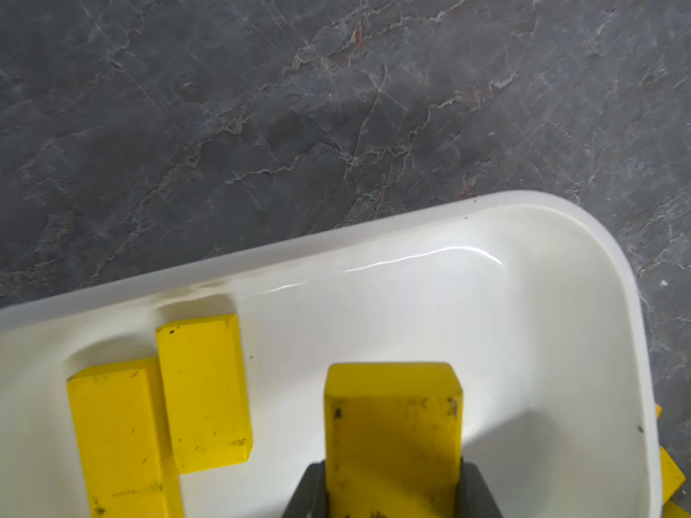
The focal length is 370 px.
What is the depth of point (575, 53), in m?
0.194
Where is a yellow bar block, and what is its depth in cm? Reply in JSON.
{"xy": [392, 417], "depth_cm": 8.0}
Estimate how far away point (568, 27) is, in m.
0.192
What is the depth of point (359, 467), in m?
0.081
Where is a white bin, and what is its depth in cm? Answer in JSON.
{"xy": [543, 213], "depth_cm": 12.9}
